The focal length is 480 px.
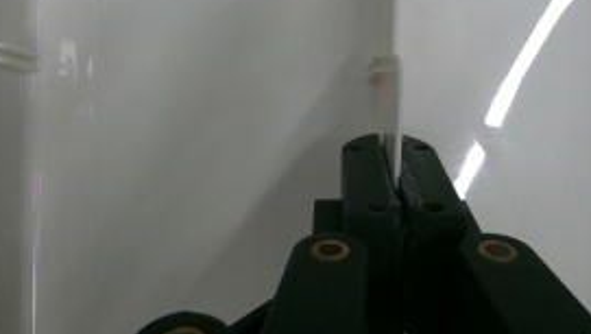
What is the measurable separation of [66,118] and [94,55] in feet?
0.080

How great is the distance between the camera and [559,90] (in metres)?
0.166

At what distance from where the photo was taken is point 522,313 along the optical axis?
0.194 feet

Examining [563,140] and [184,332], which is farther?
[563,140]

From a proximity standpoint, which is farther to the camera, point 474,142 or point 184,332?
point 474,142

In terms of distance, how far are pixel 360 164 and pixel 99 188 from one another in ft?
0.361

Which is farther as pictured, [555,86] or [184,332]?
[555,86]

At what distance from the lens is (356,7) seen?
16.7 centimetres

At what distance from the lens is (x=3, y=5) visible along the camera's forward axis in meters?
0.149

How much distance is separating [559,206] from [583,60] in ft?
0.183

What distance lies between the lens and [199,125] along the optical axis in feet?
0.564

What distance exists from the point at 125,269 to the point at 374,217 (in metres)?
0.124

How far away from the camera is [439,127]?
168 mm

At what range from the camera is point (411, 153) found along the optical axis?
10.9 cm

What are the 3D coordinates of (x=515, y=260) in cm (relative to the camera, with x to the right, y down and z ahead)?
(3.4, 1.4, 7.0)

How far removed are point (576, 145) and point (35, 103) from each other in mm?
196

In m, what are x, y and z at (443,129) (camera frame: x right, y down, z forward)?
(0.054, -0.014, 0.168)

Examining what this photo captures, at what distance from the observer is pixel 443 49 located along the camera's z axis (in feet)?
0.545

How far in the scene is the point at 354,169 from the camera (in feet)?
0.324

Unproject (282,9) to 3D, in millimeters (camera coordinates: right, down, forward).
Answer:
(-4, -56, 168)
